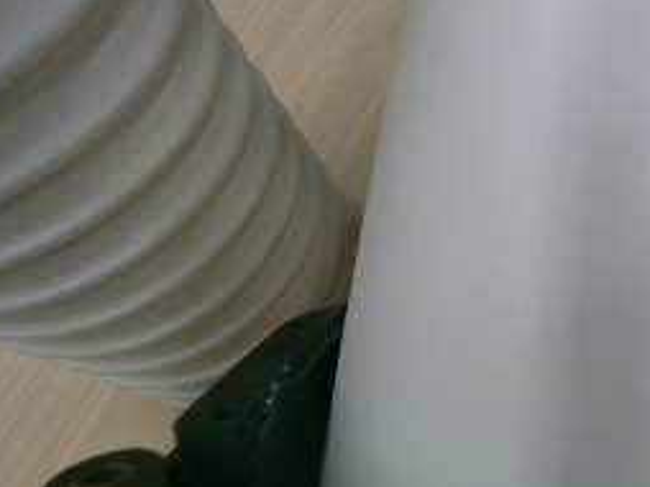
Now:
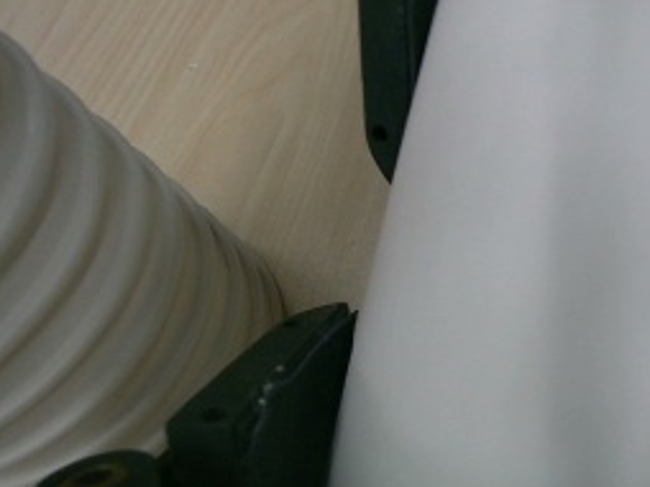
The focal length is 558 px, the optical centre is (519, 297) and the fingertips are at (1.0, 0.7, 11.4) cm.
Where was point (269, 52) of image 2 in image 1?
[370, 21]
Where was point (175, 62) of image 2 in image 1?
[283, 27]
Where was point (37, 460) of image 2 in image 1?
[146, 354]
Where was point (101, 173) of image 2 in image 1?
[246, 108]
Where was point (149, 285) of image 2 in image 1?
[267, 215]
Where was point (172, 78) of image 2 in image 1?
[280, 41]
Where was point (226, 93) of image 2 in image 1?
[328, 56]
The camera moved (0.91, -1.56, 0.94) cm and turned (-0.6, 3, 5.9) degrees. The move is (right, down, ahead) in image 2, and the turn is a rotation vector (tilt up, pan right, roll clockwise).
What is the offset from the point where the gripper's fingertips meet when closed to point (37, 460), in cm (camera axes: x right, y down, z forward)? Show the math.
Match in image 1: (146, 354)
Lens distortion: small
Without the rotation = (146, 354) rotated by (0.6, -3, -5.9) degrees = (111, 391)
Parallax in x = 111 - 37 = 74 px
Pixels from centre = 111 - 519 = -408 px
Depth = (focal length * move right - pixels from centre * move ahead) / parallax = (558 * 0.91 - (-408) * 0.94) / 74 = (507.78 - (-383.52)) / 74 = 891.3 / 74 = 12.0 cm
Right of the camera ~ -10.5 cm
Down from the camera ~ 3.6 cm
From the fingertips = (right, down, depth) - fingertips = (-10.5, 3.6, 12.0) - (1.0, 0.7, 11.4) = (-11.5, 2.9, 0.6) cm
Would the fingertips close on that exact spot? no
